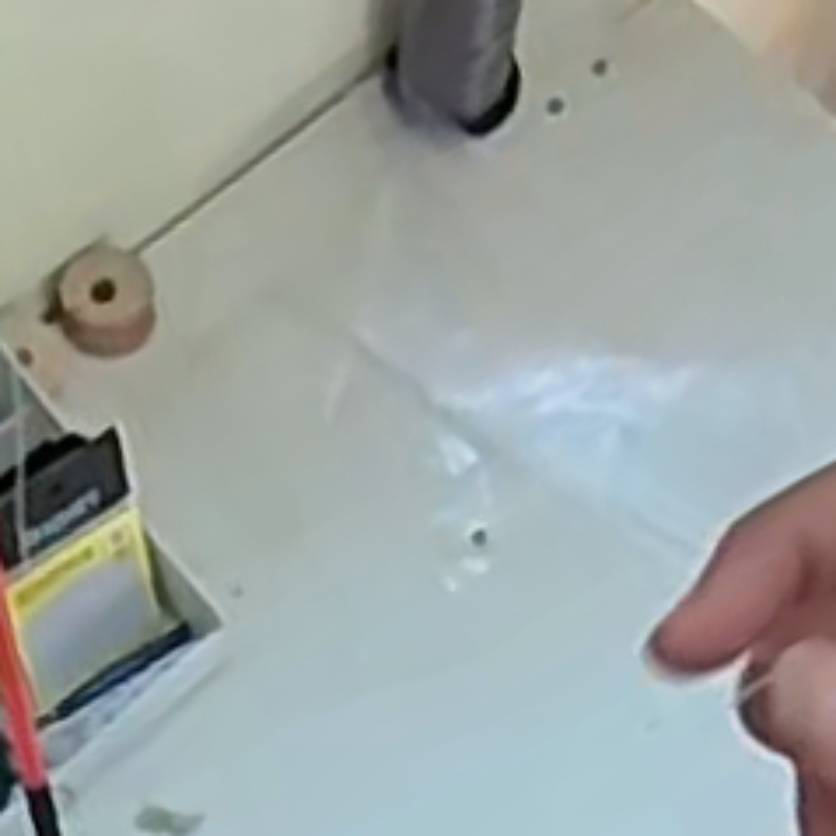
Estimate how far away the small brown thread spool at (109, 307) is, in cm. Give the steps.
Edge pixels: (103, 240), (103, 359)
Real size: about 4.1 cm
Size in pixels = 359 - 240 = 119 px
Focal length: about 2220 px
Distance from the camera = focal length * real size / size in pixels = 2220 * 4.1 / 119 = 76.5 cm
